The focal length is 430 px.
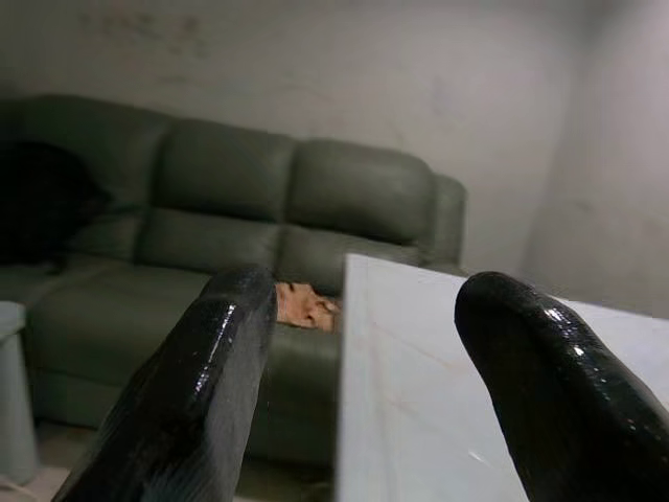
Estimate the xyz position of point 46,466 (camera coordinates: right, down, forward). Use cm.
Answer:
(-70.5, 52.4, 103.1)

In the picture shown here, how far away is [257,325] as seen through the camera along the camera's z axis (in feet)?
0.273

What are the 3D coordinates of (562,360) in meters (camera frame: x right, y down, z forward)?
(0.035, 0.017, 0.067)

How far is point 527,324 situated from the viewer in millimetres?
76

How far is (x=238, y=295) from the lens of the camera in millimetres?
80

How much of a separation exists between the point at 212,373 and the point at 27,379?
4.101 feet

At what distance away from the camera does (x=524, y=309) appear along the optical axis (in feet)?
0.258

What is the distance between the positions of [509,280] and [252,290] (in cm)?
5.4

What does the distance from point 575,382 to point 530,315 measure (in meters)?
0.015

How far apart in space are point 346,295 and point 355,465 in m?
0.338

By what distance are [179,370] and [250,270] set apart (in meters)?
0.035

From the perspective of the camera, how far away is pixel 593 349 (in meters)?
0.067

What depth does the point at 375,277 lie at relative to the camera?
2.434ft

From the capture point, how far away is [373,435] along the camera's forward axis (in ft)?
1.091

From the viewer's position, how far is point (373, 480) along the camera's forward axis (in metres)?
0.288

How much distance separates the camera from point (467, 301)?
0.323 ft

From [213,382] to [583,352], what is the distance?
57mm

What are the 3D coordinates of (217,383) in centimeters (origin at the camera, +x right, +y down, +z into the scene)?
(-1.7, 1.9, 6.2)
